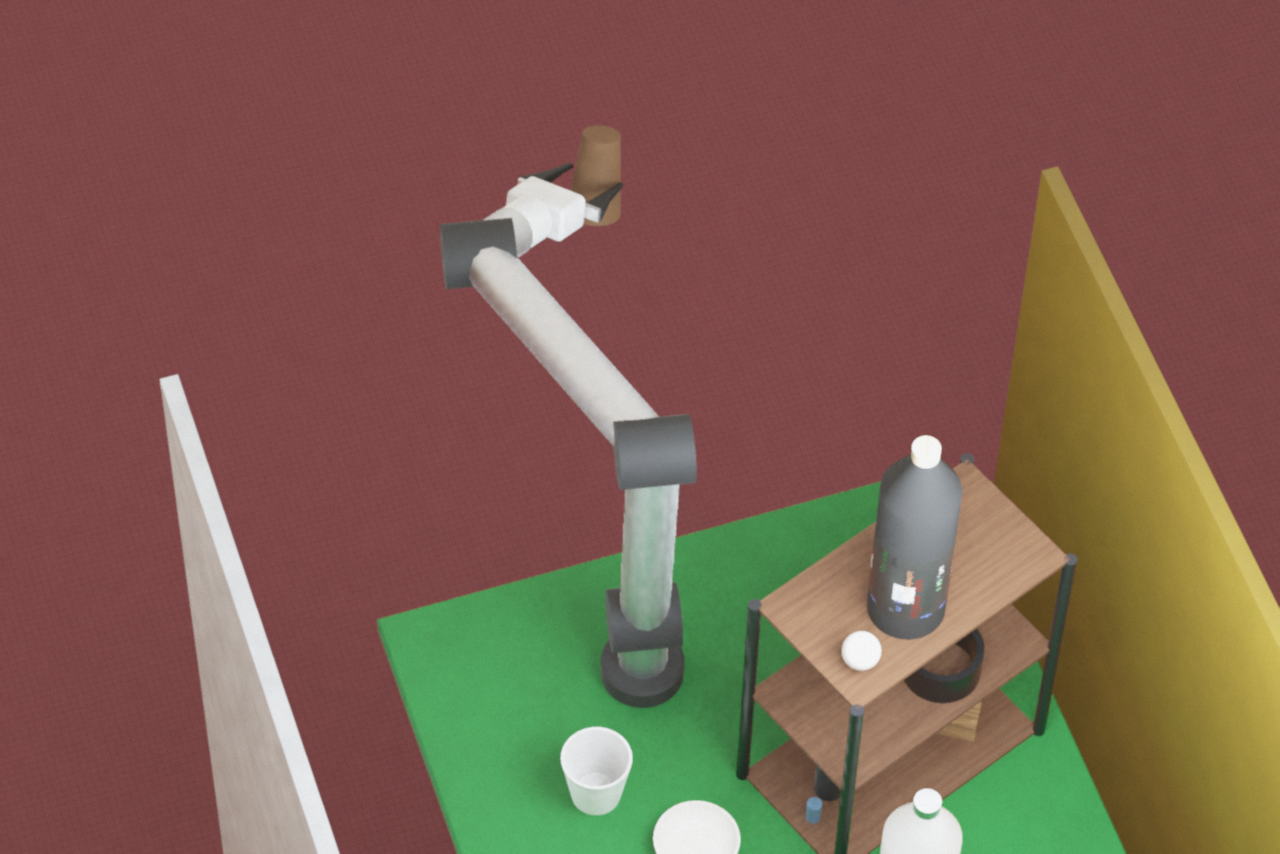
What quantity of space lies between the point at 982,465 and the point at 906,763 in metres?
1.434

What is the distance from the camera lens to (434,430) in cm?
635.0

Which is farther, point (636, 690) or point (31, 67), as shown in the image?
point (31, 67)

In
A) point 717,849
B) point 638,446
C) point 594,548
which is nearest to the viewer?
point 638,446

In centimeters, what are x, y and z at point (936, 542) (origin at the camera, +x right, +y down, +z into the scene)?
(31.7, 12.4, 446.0)

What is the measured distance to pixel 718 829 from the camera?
16.060 feet

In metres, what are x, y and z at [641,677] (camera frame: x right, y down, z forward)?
(0.002, 0.299, 4.975)

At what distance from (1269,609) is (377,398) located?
7.309 ft

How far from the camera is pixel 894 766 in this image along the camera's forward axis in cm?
495.0

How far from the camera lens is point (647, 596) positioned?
15.781 feet

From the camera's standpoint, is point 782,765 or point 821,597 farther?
point 782,765

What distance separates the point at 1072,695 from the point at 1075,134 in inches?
67.04

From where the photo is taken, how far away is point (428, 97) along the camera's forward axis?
6723 millimetres

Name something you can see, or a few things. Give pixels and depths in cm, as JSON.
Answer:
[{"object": "ball", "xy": [861, 650], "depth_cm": 455.8}]

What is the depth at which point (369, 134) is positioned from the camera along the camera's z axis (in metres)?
6.678

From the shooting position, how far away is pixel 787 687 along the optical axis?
4.793 m

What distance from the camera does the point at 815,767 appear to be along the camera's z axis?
4.948 meters

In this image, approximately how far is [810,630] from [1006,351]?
190.4cm
